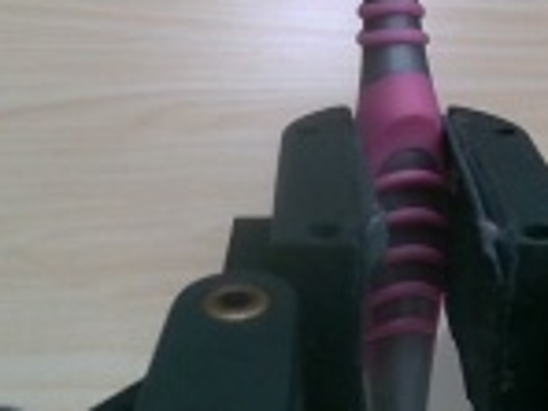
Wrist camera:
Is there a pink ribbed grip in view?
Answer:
yes
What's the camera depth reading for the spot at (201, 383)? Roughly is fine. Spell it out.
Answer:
six centimetres
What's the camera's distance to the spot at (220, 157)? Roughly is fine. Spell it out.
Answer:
thirty-six centimetres
